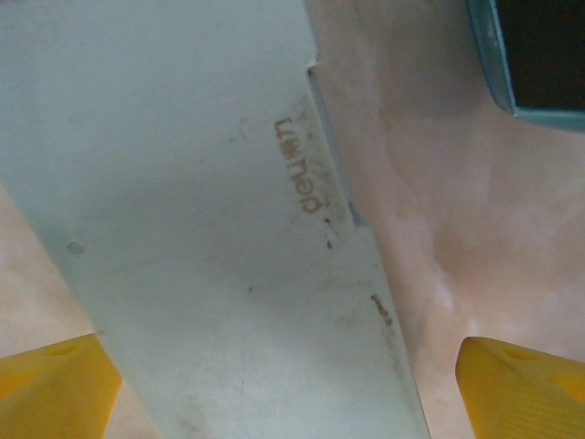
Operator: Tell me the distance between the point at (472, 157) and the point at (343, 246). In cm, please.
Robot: Roughly 4.8 centimeters
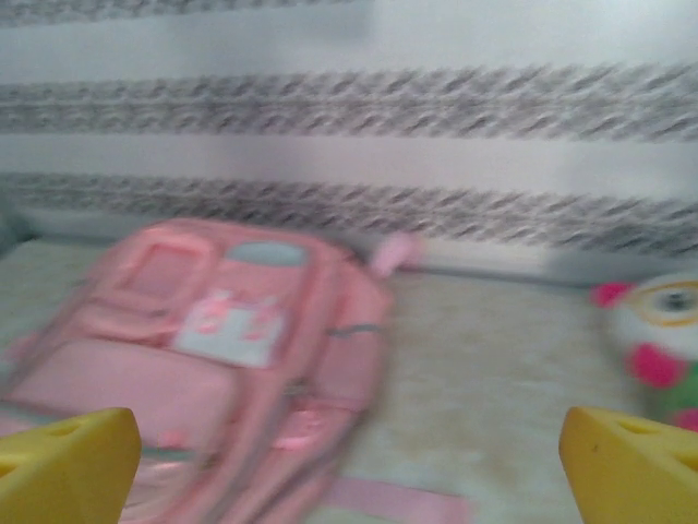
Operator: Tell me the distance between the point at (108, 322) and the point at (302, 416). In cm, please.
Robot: Roughly 24.8 centimeters
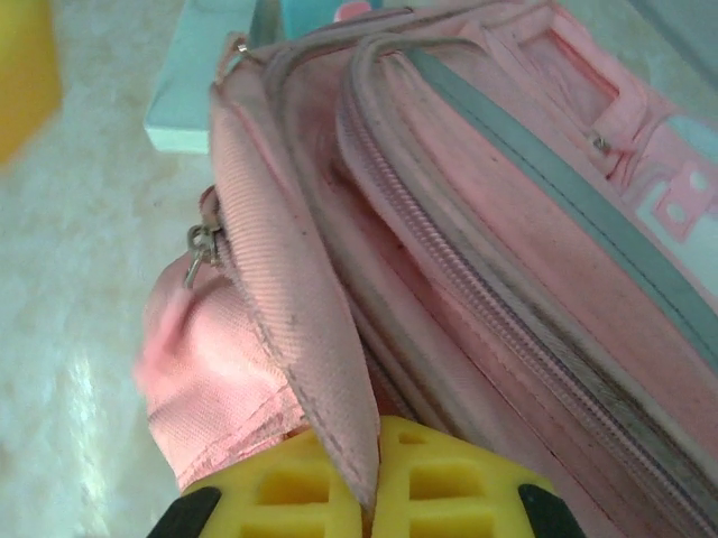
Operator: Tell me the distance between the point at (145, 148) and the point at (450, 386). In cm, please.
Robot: Roughly 34.0 centimeters
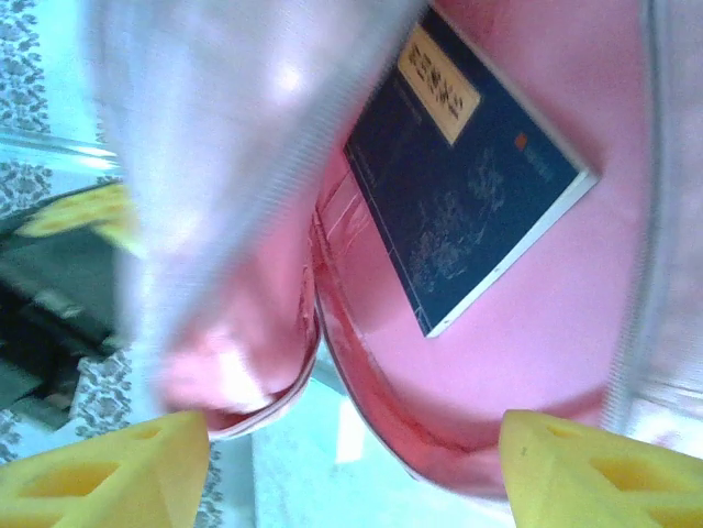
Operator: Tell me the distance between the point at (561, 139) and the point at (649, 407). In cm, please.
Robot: Roughly 12.3 centimeters
